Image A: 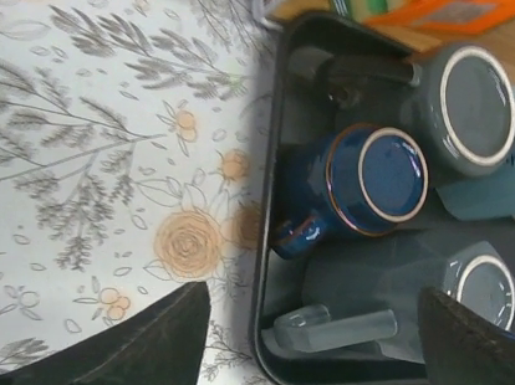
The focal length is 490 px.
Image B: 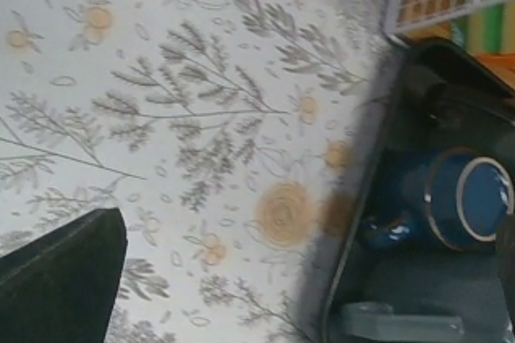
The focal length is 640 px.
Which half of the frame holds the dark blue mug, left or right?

Right.

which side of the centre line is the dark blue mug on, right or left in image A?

Right.

